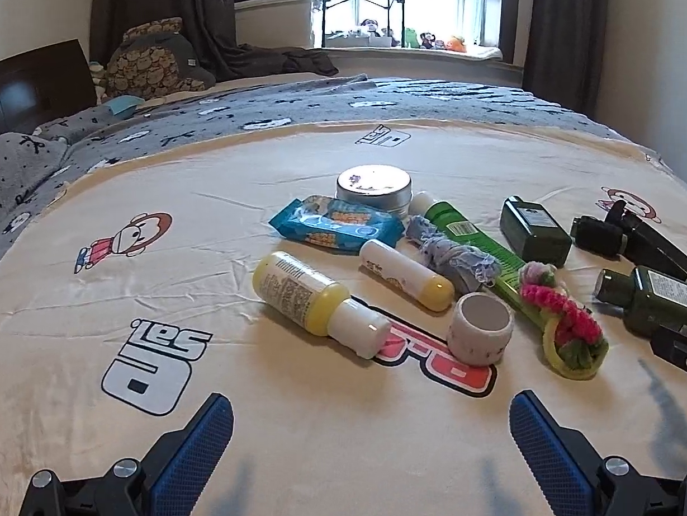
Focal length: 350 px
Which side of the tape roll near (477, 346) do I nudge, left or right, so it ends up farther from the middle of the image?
left
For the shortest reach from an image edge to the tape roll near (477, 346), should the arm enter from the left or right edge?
right
